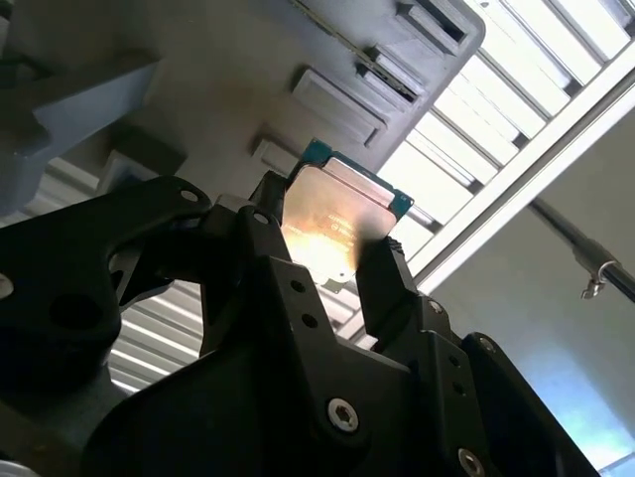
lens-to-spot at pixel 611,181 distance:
46.7 in
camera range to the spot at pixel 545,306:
57.8 in
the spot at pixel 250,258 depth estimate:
3.7 in
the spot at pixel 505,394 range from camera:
3.8 in
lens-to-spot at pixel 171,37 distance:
8.4 in
